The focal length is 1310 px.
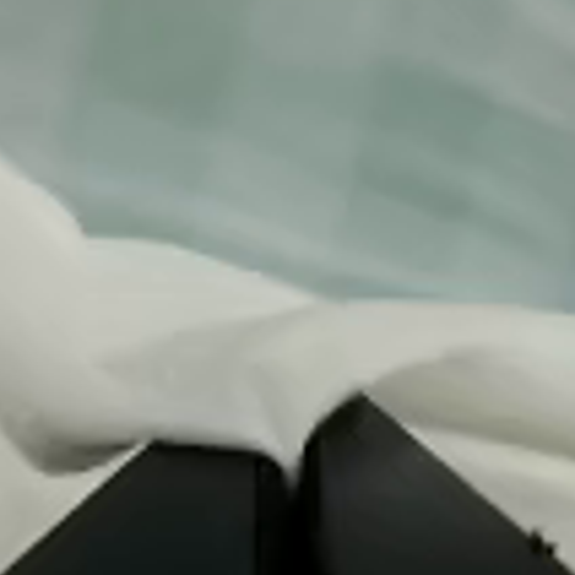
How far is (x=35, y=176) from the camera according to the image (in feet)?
0.970

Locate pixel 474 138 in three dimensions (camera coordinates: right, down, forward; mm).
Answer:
(52, -41, 358)

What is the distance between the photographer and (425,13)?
0.348m

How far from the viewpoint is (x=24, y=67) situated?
0.963ft

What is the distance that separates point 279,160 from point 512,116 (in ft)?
0.252

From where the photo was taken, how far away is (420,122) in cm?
34.9

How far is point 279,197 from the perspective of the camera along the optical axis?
328 millimetres

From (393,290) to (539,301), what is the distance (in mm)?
52

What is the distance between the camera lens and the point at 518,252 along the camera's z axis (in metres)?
0.366

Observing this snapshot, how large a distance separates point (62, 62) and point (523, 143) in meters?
0.138

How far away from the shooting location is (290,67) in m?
0.328

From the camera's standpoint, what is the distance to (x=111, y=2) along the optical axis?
30.3cm

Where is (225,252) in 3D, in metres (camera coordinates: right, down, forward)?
(-0.015, -0.009, 0.320)

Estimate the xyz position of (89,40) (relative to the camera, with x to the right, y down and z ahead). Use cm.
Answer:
(-4.6, -5.7, 30.1)

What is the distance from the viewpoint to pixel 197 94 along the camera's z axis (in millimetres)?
316

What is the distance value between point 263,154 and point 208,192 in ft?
0.059

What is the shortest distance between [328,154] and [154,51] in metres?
0.054

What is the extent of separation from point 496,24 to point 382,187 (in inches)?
2.37
